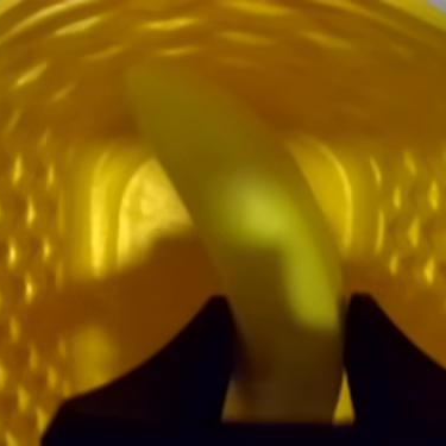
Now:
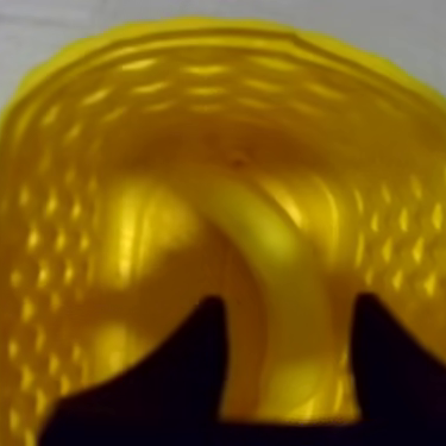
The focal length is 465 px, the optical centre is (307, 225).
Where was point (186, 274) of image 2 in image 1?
[173, 273]
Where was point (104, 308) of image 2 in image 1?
[81, 320]
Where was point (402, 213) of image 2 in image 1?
[431, 187]
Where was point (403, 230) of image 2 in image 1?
[434, 208]
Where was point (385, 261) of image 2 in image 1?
[413, 245]
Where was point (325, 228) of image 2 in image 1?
[337, 205]
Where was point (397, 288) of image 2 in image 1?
[430, 280]
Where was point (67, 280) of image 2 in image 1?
[29, 297]
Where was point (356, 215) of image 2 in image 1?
[373, 189]
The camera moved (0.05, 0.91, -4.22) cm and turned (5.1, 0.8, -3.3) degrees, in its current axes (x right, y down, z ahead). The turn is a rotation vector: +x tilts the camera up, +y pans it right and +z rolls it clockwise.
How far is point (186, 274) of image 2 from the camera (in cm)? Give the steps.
In image 1: (173, 273)
Lens distortion: small
With the camera's turn undone = (173, 273) rotated by (-5.1, -0.8, 3.3) degrees = (160, 307)
Shift in y = 307 − 274 = 33 px
Pixels from centre = 307 − 225 = 82 px
Depth = (focal length × move down − pixels from centre × move ahead) / shift = (465 × 0.91 − 82 × (-4.22)) / 33 = (423.15 − (-346.04)) / 33 = 769.19 / 33 = 23.3 cm
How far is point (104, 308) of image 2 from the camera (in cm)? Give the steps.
In image 1: (81, 320)
Lens distortion: too large to triangulate
Estimated depth ≈ 22.0 cm
